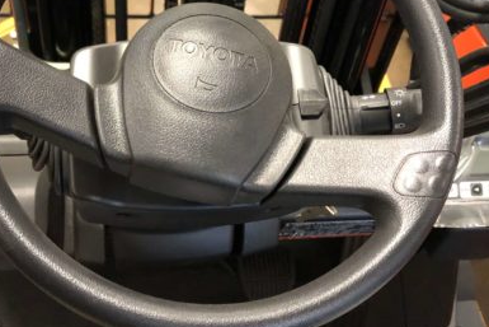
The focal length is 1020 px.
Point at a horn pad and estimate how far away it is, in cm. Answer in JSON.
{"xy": [196, 102], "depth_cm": 61.2}
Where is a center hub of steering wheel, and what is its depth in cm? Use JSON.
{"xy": [211, 64], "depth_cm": 62.4}
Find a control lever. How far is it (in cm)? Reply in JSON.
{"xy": [386, 112], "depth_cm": 70.1}
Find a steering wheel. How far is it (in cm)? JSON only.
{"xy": [200, 116], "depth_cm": 61.0}
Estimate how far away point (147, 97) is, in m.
0.615
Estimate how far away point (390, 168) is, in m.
0.590
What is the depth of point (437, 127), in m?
0.597
